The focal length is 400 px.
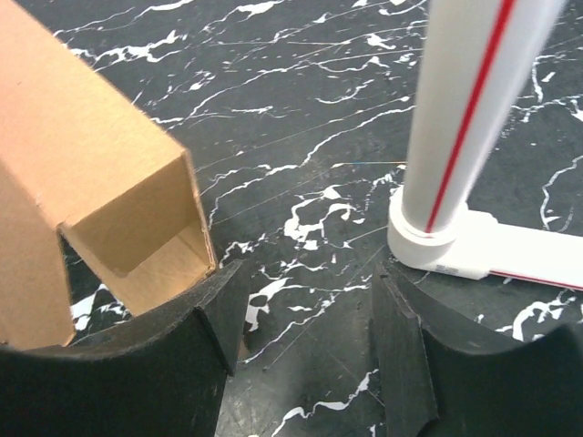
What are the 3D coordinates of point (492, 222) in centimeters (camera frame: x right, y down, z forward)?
(9.5, 0.2, 17.9)

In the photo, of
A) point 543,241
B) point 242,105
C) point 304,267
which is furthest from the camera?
point 242,105

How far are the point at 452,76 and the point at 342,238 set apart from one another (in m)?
0.142

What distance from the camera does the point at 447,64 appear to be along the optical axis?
84mm

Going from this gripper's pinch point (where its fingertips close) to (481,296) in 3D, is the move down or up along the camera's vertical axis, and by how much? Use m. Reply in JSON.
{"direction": "down", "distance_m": 0.021}

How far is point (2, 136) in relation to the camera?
160 millimetres

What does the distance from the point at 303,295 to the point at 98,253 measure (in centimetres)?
10.0

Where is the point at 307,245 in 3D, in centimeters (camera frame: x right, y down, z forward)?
(0.9, 1.5, 22.3)

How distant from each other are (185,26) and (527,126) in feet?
0.850

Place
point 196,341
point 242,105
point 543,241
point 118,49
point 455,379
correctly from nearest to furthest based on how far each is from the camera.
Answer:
point 455,379 < point 196,341 < point 543,241 < point 242,105 < point 118,49

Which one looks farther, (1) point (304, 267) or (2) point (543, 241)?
(1) point (304, 267)

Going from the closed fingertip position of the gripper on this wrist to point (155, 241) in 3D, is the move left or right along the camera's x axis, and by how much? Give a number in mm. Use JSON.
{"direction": "left", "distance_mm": 68}

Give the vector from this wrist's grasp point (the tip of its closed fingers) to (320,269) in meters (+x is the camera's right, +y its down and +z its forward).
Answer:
(0.010, 0.009, 0.067)

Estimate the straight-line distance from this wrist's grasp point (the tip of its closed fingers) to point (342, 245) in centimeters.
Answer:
7.4

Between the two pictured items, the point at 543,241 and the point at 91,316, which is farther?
the point at 91,316

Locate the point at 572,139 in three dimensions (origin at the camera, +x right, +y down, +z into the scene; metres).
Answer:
(0.168, -0.047, 0.220)

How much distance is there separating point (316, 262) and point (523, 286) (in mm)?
109

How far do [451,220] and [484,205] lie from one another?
7.7 centimetres

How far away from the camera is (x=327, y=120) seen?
256mm

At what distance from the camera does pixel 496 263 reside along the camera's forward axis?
0.177 m

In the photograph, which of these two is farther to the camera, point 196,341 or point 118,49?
point 118,49

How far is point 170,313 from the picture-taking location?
94 mm

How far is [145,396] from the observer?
0.065m

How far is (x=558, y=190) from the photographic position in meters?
0.209

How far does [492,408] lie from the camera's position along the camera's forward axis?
1.89 inches

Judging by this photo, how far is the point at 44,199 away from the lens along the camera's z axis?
145 millimetres

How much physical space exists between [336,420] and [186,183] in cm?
12.8
